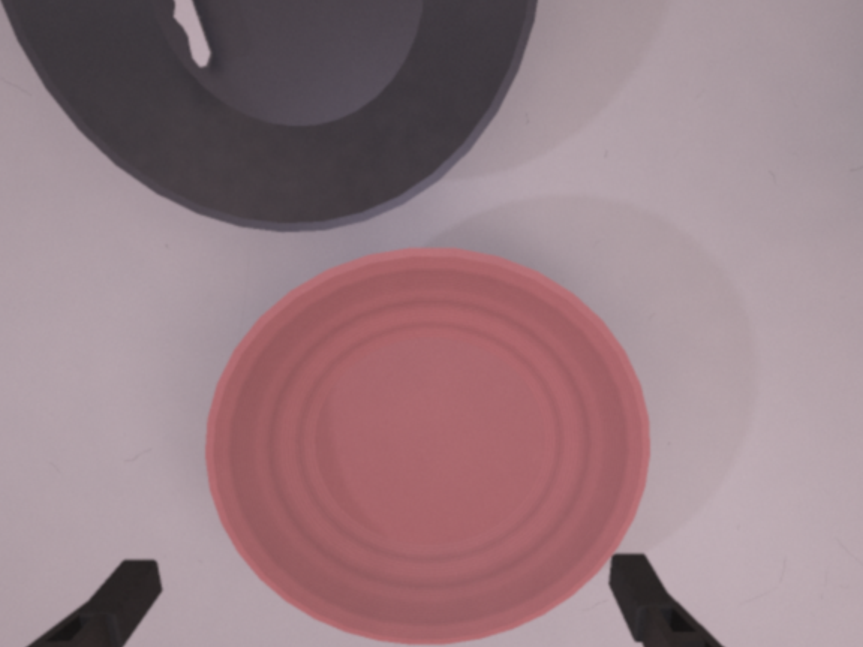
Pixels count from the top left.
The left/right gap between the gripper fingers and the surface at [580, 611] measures 8.3 centimeters to the right.
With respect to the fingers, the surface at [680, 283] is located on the right.
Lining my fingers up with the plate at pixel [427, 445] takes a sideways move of 0.7 centimeters to the right.
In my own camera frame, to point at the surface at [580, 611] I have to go down.
